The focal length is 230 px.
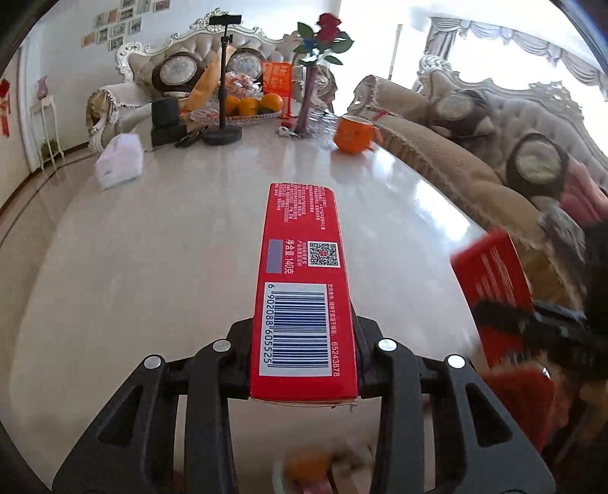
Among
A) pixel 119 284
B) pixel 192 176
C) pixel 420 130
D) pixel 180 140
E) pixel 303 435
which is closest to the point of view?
pixel 303 435

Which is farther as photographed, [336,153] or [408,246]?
[336,153]

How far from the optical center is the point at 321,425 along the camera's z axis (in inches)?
5.18

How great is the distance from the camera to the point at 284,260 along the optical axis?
0.09m

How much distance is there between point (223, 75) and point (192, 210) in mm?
397

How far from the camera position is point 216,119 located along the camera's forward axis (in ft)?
1.80

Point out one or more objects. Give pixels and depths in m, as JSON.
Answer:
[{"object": "long red box", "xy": [304, 289], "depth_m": 0.082}, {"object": "white tissue box", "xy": [120, 162], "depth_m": 0.313}, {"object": "orange mug", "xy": [353, 133], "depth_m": 0.478}, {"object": "black phone stand", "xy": [222, 87], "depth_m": 0.451}]

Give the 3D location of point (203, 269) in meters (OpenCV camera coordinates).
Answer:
(-0.101, 0.023, 0.222)

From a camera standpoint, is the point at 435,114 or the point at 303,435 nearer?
the point at 303,435

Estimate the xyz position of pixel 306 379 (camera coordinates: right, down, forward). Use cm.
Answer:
(0.1, 4.0, 6.3)

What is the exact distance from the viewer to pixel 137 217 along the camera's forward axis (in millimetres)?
268

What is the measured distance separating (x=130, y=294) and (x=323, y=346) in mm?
211

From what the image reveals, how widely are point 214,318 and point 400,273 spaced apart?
7.88 inches

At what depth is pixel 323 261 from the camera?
3.55 inches

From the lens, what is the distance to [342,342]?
0.07 meters

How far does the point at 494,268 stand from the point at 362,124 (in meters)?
0.45

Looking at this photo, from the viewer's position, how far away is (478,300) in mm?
126

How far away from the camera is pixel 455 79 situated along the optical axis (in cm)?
116.0
